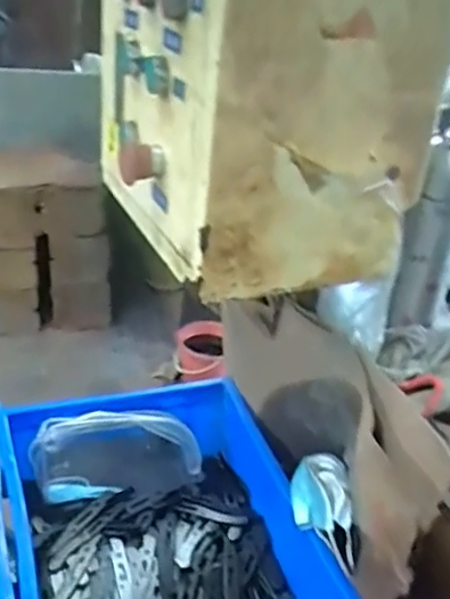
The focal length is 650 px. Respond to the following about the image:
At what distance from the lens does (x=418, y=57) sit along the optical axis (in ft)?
1.603

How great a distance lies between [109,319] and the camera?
254.6 cm

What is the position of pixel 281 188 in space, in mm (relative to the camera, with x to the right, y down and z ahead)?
(44, -86, 496)

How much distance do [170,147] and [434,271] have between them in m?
0.308

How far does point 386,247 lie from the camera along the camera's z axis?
56.7 centimetres

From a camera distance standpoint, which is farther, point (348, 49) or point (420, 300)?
point (420, 300)

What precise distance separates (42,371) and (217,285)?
72.43 inches

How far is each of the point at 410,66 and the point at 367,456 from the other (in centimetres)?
31.5

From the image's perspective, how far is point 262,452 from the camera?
0.801 meters

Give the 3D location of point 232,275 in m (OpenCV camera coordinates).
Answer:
(0.006, -0.020, 0.519)

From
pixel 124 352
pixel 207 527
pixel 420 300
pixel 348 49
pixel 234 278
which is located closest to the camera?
pixel 348 49

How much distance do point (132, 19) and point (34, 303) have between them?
6.014ft

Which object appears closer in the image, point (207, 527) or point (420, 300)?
point (420, 300)

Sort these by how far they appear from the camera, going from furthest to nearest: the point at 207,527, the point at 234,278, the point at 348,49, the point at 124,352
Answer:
1. the point at 124,352
2. the point at 207,527
3. the point at 234,278
4. the point at 348,49

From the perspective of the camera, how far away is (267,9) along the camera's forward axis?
41.4 centimetres

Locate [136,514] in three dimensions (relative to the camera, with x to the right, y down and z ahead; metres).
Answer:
(-0.105, 0.253, 0.763)

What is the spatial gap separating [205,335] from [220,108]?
1.752 m

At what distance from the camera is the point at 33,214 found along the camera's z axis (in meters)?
2.089

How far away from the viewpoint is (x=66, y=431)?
790mm

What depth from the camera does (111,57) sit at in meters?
0.663

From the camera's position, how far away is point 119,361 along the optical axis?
224.1 centimetres

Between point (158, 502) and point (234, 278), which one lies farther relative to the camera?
point (158, 502)

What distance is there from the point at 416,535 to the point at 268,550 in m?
0.250
